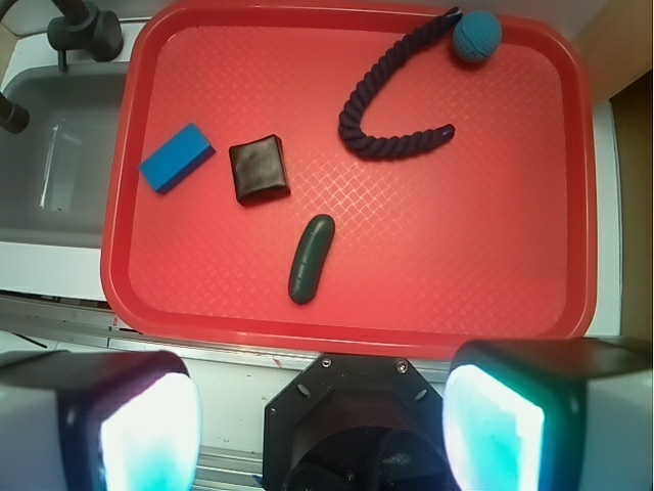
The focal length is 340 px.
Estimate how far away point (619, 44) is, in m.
0.241
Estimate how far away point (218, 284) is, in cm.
28.6
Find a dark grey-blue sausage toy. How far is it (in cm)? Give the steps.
Pixel: (311, 259)
Edge pixels: (296, 302), (324, 214)
Size in the image = √((324 - 296)² + (302 - 214)²) = 92 px
Actual size ≈ 7.4 cm
Distance from the camera = focal length × actual size / size in the image = 340 × 7.4 / 92 = 27.3 cm
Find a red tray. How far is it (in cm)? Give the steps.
Pixel: (492, 275)
Edge pixels: (114, 159), (594, 194)
Size in the image = √((594 - 114)² + (194 - 159)²) = 481 px
Actual size ≈ 41.6 cm
Distance from the camera = focal length × actual size / size in the image = 340 × 41.6 / 481 = 29.4 cm
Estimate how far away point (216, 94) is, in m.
0.300
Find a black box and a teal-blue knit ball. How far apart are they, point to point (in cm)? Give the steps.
Black box: at (259, 169), depth ≈ 28.1 cm
Teal-blue knit ball: at (476, 36), depth ≈ 27.1 cm
Gap in the image plane ≈ 21.6 cm
Depth gap = 28.1 - 27.1 = 1.0 cm
Distance = √(gap in the image plane² + depth gap²) = √(21.6² + 1.0²) = 21.6 cm
